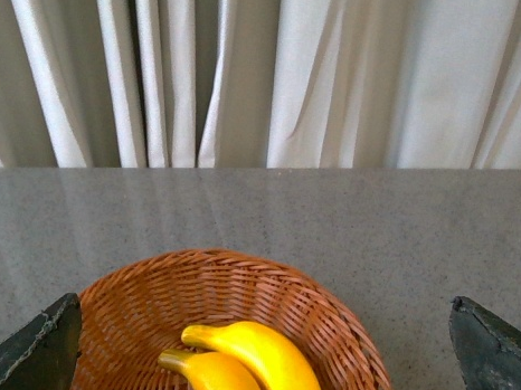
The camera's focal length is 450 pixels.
> Give me the side offset to the wicker basket near (347,343), measured from the fingertips.
2.9 inches right.
> Estimate how much forward motion is left before the fingertips draw even with the wicker basket near (347,343).
About 5.7 inches.
> Report the wicker basket near (347,343)'s offset above or below the gripper's aim line in the gripper frame.
6.6 inches down.
